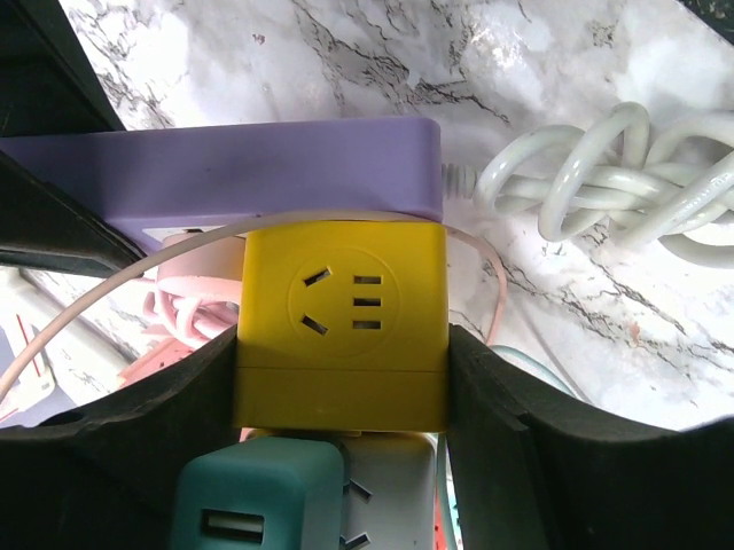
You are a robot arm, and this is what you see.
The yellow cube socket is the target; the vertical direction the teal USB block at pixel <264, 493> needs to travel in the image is up.
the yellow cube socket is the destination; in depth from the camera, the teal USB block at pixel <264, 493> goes farther
